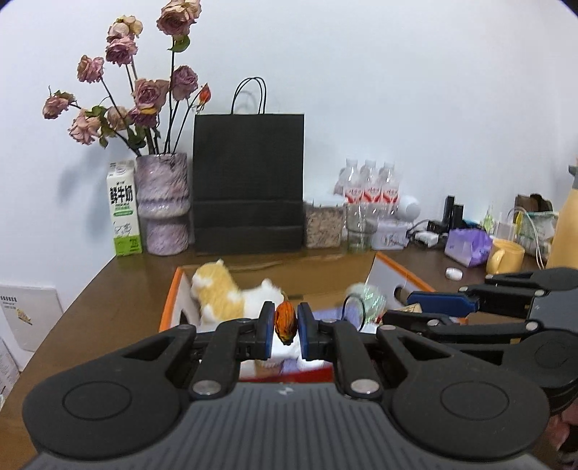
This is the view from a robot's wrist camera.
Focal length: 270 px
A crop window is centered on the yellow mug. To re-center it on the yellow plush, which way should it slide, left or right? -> left
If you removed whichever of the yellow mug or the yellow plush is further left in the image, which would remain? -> the yellow mug
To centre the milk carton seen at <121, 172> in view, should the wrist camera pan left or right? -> left
